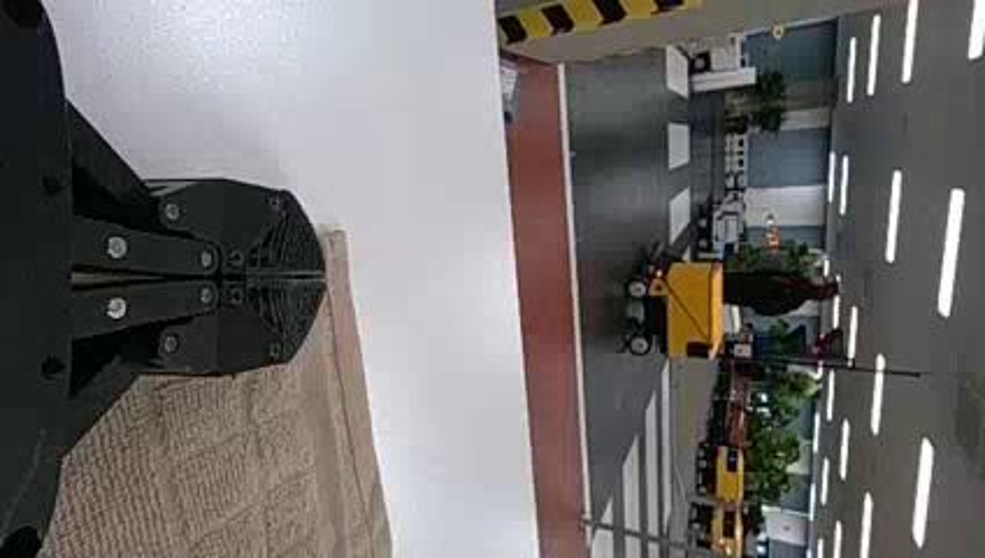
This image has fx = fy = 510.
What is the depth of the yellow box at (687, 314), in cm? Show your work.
Real size ≈ 73.8 cm
Opposite edges: (687, 263), (687, 354)
Size in the image = 354 − 263 = 91 px
Distance = focal length × real size / size in the image = 510 × 73.8 / 91 = 413.6 cm
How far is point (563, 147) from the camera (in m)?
2.867
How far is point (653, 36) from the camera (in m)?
2.124
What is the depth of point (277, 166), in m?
0.206
